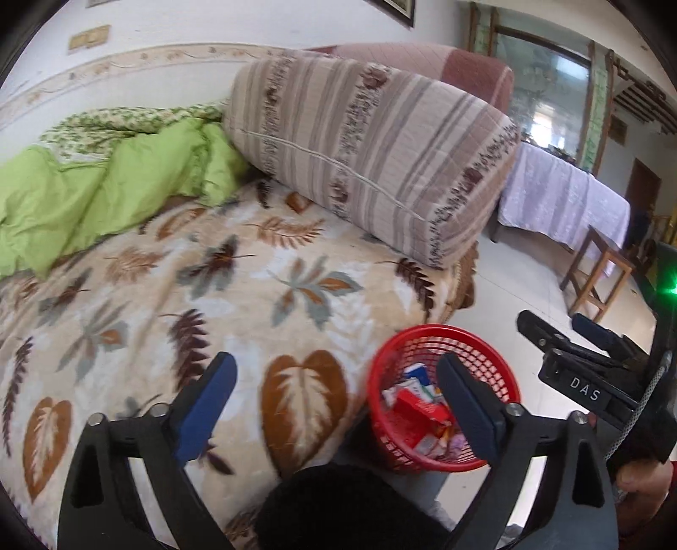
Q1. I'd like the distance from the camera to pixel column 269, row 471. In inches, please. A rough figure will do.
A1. 8 inches

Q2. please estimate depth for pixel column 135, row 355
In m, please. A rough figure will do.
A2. 0.26 metres

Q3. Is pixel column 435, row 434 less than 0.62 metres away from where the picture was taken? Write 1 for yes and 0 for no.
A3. 1

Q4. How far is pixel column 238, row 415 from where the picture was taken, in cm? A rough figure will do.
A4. 23 centimetres

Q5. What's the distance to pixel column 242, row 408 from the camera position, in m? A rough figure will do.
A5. 0.24 metres

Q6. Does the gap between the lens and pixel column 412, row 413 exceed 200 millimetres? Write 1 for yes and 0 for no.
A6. 1

